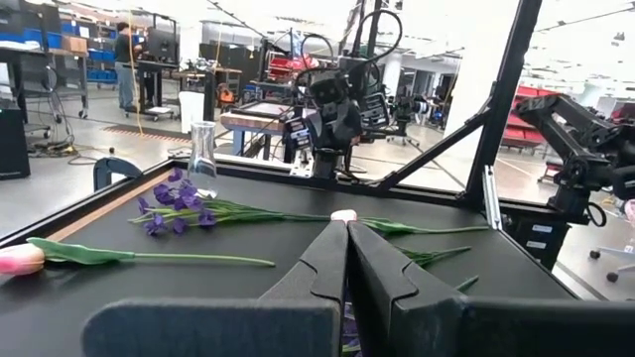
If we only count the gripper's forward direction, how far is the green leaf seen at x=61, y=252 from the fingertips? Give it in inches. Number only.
8.7
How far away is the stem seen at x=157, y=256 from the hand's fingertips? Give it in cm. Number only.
38.7
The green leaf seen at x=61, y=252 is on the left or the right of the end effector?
left
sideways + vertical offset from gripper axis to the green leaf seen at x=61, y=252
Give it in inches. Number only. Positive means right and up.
[-12.2, -5.8]
